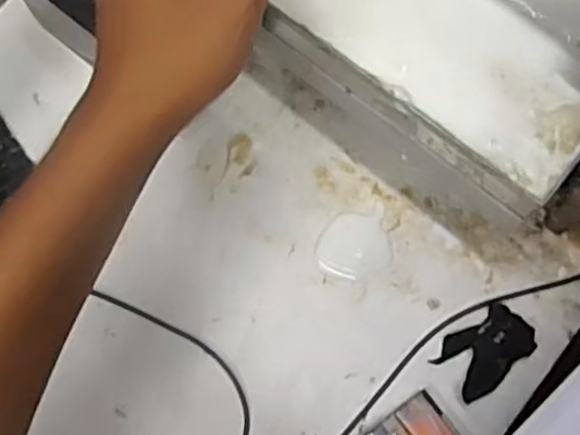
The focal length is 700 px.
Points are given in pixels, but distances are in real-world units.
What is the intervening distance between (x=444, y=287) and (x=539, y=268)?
6.5cm

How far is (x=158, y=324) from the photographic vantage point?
0.452 m

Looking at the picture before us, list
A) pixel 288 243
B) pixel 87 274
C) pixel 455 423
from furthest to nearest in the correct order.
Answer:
pixel 288 243 > pixel 455 423 > pixel 87 274

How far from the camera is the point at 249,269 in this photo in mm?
463

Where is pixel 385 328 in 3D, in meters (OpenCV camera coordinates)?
(0.063, 0.073, 0.450)

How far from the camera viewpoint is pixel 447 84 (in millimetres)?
374

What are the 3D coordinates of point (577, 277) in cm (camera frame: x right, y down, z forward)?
(19.2, 4.0, 45.8)

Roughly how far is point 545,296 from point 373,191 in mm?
133

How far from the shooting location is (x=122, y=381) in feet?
1.450

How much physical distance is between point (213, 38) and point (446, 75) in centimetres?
15.3

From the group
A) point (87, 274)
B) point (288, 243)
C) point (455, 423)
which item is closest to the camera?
point (87, 274)

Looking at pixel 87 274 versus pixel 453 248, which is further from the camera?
pixel 453 248

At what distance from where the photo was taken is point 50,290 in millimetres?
275

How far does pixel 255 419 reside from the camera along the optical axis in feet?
1.420

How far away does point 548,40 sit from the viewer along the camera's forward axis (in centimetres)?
38.0

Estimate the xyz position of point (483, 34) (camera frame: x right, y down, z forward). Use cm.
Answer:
(10.7, -10.1, 38.3)

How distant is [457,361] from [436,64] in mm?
188

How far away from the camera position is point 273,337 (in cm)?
44.9

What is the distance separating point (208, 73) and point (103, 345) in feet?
0.771

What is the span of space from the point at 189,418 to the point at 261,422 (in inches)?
1.77

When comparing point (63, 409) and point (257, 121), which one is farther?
point (257, 121)

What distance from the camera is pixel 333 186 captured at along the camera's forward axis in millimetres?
478
